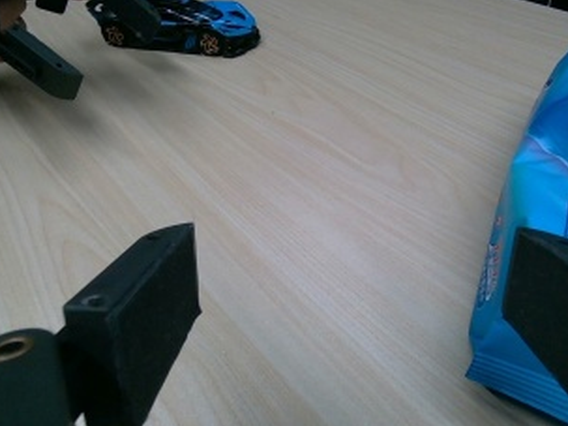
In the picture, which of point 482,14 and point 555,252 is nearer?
point 555,252

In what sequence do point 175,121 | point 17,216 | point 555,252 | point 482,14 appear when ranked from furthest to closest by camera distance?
point 482,14 > point 175,121 > point 17,216 > point 555,252

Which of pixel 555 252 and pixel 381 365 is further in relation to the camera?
pixel 381 365

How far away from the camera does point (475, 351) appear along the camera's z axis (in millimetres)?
142

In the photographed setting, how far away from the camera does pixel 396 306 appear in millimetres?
177

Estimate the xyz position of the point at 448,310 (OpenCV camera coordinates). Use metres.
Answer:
(0.072, 0.043, 0.174)

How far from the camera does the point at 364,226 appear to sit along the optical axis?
21.2cm

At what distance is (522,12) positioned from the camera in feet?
1.42

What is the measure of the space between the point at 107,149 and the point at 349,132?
158 millimetres

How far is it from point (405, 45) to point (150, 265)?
0.37m

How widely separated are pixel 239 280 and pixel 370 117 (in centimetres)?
16.0

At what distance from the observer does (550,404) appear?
129mm

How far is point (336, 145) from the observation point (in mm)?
264

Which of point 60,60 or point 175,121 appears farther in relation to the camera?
point 175,121

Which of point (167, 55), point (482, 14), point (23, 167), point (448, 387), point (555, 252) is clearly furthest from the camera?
point (482, 14)

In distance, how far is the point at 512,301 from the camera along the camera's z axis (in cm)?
9.2

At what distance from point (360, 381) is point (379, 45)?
31.7 cm

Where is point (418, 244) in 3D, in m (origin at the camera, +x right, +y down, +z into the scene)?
(0.068, 0.016, 0.201)

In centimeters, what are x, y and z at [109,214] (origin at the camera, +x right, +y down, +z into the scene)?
(-9.3, 0.1, 22.6)

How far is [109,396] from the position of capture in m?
0.07

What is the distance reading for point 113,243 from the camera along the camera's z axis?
0.21 meters

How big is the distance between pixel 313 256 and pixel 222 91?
179mm

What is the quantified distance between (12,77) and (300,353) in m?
0.34
